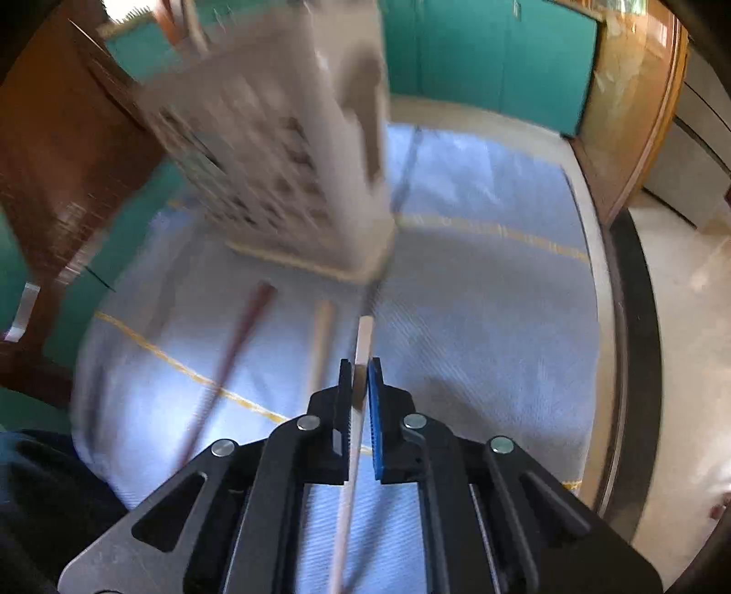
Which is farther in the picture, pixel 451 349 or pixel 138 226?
pixel 138 226

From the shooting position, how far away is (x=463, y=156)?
0.804 ft

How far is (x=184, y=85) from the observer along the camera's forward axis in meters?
0.082

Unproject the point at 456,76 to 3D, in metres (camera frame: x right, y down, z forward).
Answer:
(0.464, -1.073, 0.996)

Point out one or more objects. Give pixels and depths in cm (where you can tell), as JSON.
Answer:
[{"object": "light wooden chopstick", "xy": [364, 337]}, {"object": "utensil holder", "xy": [283, 150], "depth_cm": 11.1}, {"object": "blue cloth", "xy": [479, 320], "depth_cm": 16.5}, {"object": "dark brown chopstick", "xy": [233, 352], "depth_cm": 17.8}]

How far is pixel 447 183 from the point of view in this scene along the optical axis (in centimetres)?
23.0

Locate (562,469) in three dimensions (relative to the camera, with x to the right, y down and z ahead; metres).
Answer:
(0.118, 0.102, 0.109)

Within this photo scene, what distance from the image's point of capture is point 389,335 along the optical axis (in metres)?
0.170

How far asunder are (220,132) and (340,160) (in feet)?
0.210

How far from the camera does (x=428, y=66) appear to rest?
1004mm

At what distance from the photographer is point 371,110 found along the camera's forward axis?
0.368 ft

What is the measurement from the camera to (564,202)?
20.6 cm

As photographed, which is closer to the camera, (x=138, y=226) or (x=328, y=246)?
(x=328, y=246)

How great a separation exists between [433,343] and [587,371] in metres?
0.110

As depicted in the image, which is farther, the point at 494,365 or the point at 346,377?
the point at 494,365

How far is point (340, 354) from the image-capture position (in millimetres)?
169

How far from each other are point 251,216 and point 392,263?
102 millimetres

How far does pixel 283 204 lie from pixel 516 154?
25.1cm
